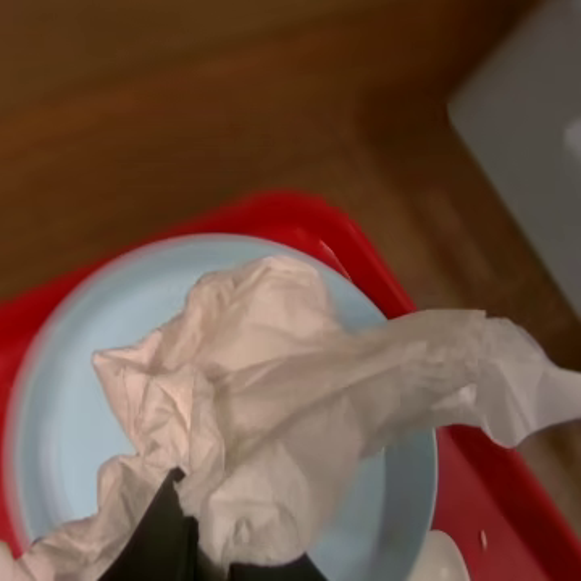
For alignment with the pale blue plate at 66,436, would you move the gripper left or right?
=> left
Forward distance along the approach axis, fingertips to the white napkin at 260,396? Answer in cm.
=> around 0.7 centimeters
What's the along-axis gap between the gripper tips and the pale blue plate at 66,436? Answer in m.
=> around 0.092 meters
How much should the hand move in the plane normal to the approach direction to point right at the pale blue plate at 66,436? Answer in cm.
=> left by 6.1 centimeters / down by 7.2 centimeters
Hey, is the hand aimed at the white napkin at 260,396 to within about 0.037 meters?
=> yes
